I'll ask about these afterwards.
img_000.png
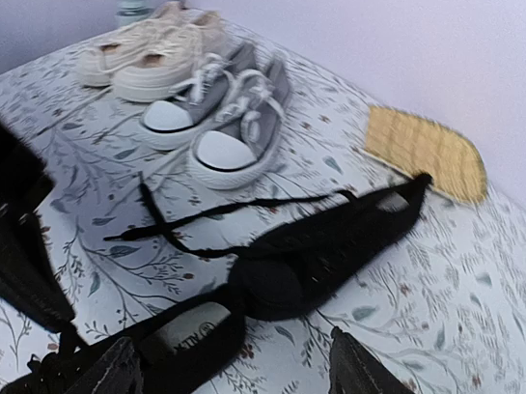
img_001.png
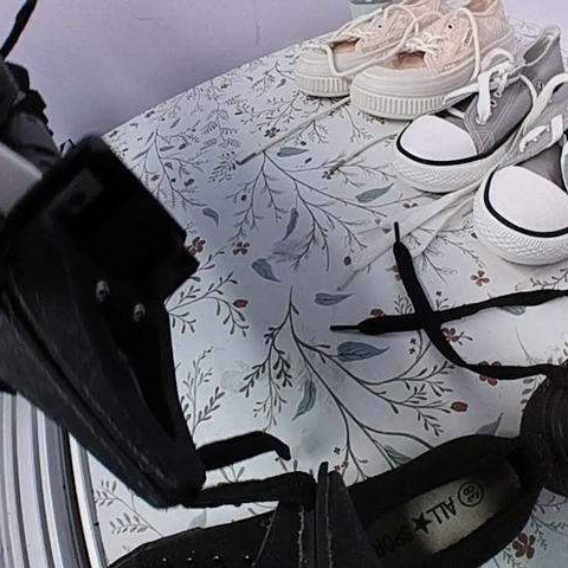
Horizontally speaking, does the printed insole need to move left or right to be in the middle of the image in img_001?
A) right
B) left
B
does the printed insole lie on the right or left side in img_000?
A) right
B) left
B
